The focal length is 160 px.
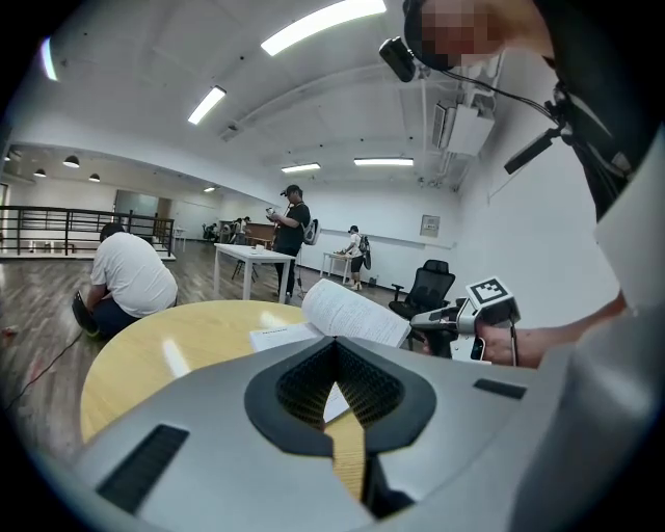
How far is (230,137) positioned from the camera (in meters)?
2.935

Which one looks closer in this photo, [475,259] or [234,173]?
[475,259]

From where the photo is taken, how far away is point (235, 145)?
3418 millimetres

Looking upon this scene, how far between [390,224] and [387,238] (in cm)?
38.7

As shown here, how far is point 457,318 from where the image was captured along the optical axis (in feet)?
0.677

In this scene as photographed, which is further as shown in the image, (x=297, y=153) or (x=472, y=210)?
(x=297, y=153)

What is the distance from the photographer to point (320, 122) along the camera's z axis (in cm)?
255.3

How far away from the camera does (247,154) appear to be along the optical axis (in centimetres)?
383.5

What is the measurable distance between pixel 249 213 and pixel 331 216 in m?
3.178

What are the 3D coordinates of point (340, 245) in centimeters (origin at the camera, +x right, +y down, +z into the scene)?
(22.5, -52.1, 480.1)

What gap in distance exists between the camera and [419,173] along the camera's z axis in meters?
3.457

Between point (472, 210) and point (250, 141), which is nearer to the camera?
point (472, 210)

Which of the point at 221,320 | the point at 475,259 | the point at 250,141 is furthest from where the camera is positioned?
the point at 250,141

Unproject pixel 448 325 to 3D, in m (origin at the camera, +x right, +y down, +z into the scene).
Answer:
(0.203, 0.112, 0.228)

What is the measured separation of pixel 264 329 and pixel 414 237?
4.315 meters

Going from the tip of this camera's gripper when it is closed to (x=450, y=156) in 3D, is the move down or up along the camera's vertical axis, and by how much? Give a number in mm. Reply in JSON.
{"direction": "up", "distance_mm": 2131}

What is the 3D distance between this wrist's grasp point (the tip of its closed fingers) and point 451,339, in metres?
0.250

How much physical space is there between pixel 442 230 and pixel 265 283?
443.0cm

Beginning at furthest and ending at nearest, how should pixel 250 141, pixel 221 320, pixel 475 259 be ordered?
pixel 250 141
pixel 475 259
pixel 221 320

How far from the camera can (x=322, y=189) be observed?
16.229 feet

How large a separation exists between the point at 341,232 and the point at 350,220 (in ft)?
1.497

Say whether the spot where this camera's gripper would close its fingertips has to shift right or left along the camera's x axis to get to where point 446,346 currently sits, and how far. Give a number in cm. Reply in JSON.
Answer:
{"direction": "right", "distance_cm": 19.7}

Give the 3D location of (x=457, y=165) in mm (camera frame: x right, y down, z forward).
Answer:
(2776, -2161, 2607)

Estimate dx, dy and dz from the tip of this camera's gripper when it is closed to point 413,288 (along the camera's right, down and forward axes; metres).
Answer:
(1.032, 0.283, 1.784)

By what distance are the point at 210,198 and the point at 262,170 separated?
2.567m

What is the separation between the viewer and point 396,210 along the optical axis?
13.303 feet

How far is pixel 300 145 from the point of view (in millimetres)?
3441
